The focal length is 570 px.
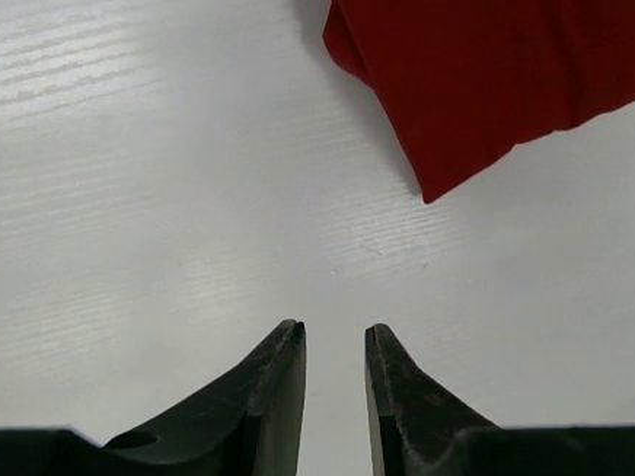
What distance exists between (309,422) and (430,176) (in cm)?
15.4

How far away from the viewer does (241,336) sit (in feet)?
0.980

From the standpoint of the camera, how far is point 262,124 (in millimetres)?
270

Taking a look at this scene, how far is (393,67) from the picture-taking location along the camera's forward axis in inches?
10.22

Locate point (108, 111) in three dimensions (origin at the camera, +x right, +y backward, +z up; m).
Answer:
(-0.090, -0.256, 0.055)

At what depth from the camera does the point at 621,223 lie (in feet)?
1.073

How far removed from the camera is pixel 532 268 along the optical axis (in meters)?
0.323

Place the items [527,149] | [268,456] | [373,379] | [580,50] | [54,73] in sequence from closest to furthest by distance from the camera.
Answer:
1. [268,456]
2. [373,379]
3. [54,73]
4. [580,50]
5. [527,149]

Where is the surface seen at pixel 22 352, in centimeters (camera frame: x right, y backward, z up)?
(-14.0, -27.8, -5.5)

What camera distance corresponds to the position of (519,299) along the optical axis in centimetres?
32.8

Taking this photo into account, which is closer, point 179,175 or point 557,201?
point 179,175

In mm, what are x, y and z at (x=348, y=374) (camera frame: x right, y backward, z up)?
(18, -319, -78)

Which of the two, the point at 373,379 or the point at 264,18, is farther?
the point at 264,18

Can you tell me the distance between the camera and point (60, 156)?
25.7cm

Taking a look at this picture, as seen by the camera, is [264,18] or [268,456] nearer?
[268,456]

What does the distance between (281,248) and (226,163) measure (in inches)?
1.97

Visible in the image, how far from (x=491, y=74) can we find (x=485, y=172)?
0.052 metres

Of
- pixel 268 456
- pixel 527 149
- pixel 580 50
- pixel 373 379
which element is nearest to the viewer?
pixel 268 456

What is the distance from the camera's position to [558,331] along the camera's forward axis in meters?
0.341

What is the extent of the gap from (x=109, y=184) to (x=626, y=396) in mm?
348

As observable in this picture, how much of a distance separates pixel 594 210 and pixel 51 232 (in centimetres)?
28.7

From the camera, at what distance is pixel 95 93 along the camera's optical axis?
0.828ft

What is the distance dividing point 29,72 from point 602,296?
12.86 inches
